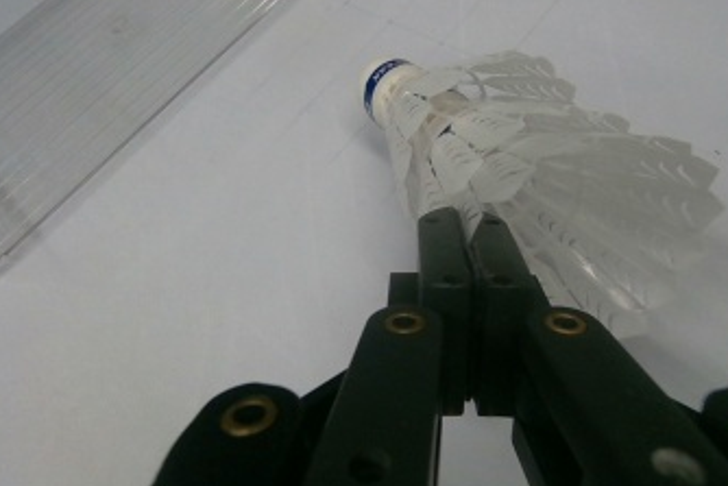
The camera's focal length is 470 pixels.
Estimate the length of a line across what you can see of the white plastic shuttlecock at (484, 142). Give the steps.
Real span ≈ 12.1 cm
Edges: (366, 71), (682, 261)
Span in pixels = √((682 - 366)² + (261 - 71)²) = 369 px
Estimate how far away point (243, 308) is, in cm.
16.9
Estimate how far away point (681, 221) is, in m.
0.13
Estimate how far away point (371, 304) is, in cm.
15.9
